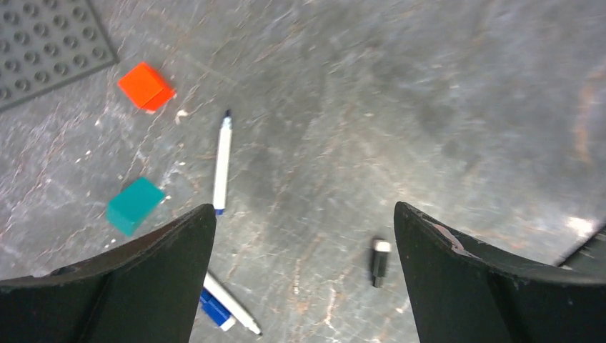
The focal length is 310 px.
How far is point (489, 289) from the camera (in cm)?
7.1
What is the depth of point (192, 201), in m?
0.263
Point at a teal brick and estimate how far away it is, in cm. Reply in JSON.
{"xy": [133, 204], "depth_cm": 24.7}
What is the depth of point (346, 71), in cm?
26.2
